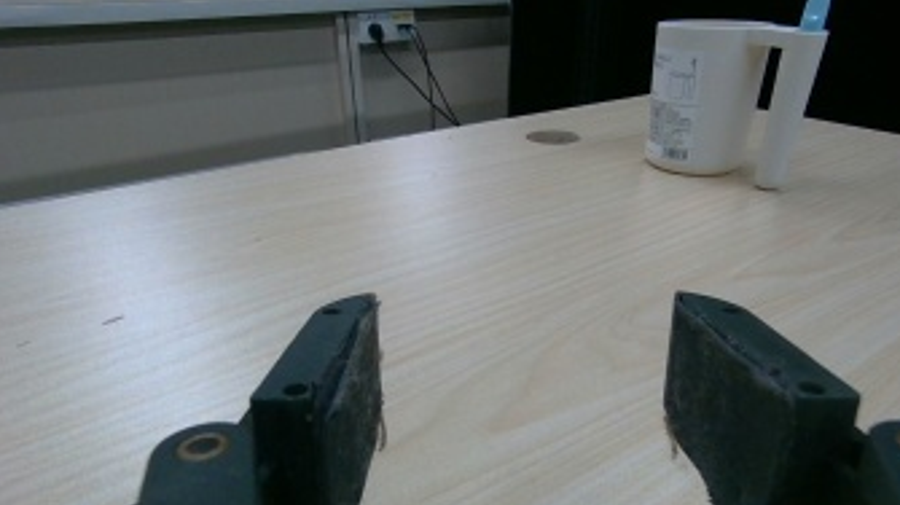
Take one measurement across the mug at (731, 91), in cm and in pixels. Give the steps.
Actual size: about 9.8 cm
Edge pixels: (718, 174), (743, 22)
Size in the image = sqrt((743 - 718)^2 + (174 - 22)^2) = 154 px
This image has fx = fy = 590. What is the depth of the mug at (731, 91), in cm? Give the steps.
Depth = focal length * actual size / size in the image = 590 * 9.8 / 154 = 37.5 cm
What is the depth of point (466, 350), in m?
0.229
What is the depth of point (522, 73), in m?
1.480
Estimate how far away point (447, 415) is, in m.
0.196
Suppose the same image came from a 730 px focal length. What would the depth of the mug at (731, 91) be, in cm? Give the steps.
Depth = focal length * actual size / size in the image = 730 * 9.8 / 154 = 46.5 cm
